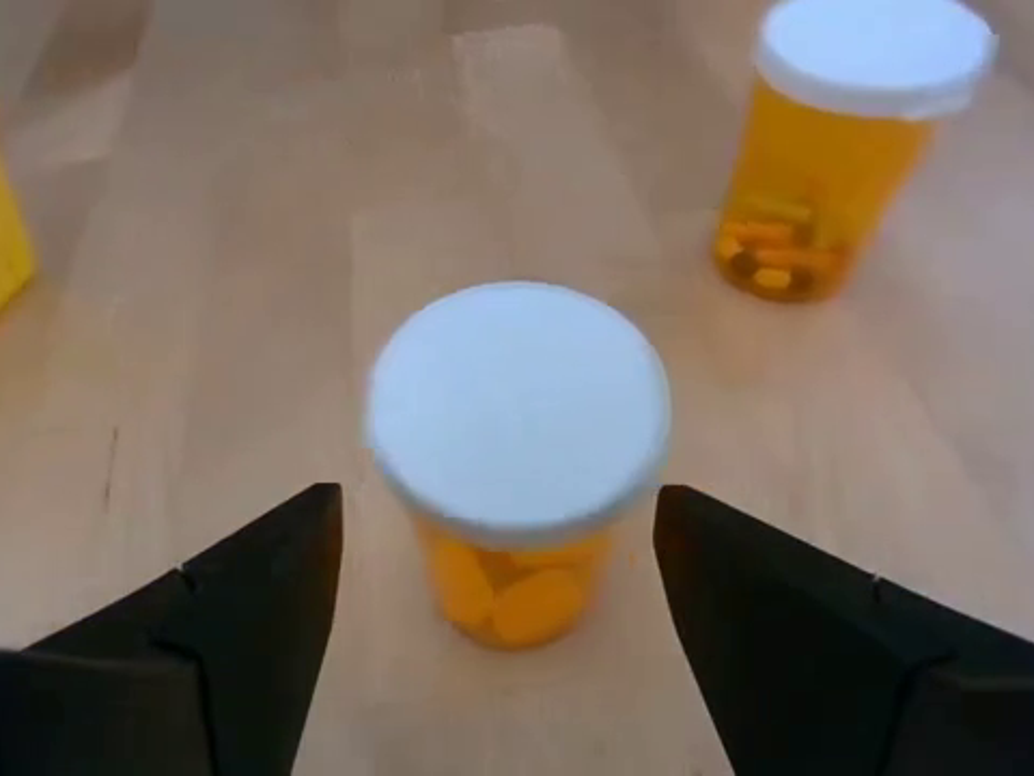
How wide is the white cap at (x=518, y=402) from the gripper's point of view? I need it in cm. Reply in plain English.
The white cap at (x=518, y=402) is roughly 4.3 centimeters across.
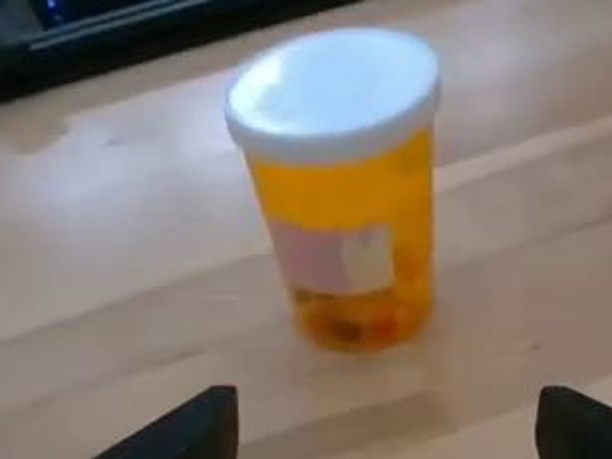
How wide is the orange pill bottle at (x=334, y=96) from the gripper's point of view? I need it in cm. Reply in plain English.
The orange pill bottle at (x=334, y=96) is roughly 4.0 centimeters across.
